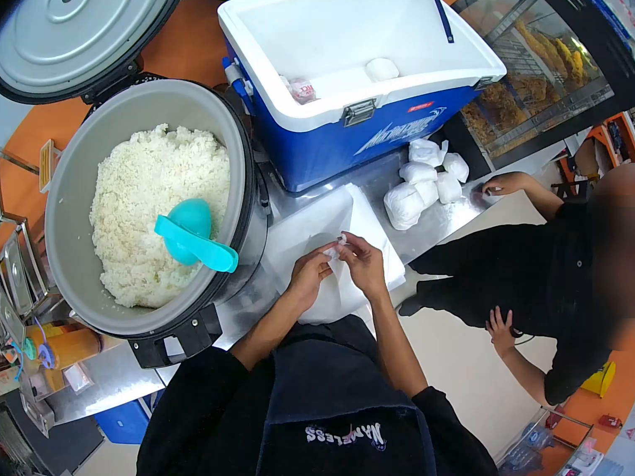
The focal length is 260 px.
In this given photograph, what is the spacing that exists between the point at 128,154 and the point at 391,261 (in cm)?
63.0

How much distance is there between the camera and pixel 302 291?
0.44 meters

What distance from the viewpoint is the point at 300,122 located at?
0.28 metres

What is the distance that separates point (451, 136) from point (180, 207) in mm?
736

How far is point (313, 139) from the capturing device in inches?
13.67

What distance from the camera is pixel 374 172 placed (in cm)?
70.4

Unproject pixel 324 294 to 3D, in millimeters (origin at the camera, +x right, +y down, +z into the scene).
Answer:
(15, 130, 583)

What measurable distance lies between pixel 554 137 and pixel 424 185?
0.38 metres

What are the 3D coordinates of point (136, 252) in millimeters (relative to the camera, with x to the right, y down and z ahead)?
(-341, 24, 391)

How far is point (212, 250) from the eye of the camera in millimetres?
239

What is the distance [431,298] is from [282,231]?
90.3 centimetres

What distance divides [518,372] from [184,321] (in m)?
0.83

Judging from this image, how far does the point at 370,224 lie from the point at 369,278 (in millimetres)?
203

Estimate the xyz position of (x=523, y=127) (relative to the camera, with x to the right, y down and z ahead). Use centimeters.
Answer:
(49.4, -27.6, 42.7)

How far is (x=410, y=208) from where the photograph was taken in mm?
562

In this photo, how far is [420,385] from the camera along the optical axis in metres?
0.36

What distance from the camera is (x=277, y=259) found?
588 millimetres

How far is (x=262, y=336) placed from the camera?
1.275 feet
